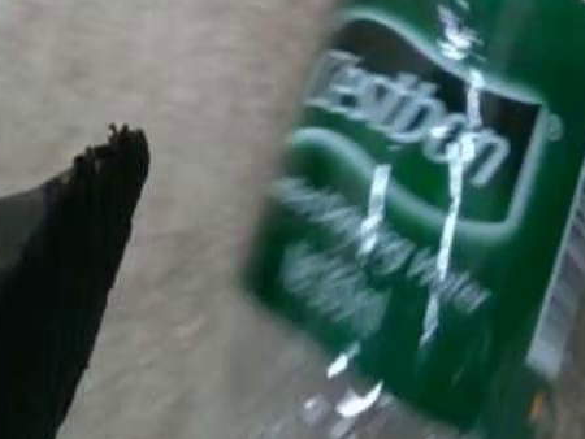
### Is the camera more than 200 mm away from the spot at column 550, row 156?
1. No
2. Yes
1. No

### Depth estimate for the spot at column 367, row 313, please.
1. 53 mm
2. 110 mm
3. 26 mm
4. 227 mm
2. 110 mm

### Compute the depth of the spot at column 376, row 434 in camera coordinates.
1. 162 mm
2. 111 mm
2. 111 mm

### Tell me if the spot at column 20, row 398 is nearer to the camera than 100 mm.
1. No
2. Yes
2. Yes

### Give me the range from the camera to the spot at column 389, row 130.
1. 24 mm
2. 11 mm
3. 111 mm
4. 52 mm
3. 111 mm

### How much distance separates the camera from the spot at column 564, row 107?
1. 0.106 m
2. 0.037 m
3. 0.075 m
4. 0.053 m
1. 0.106 m

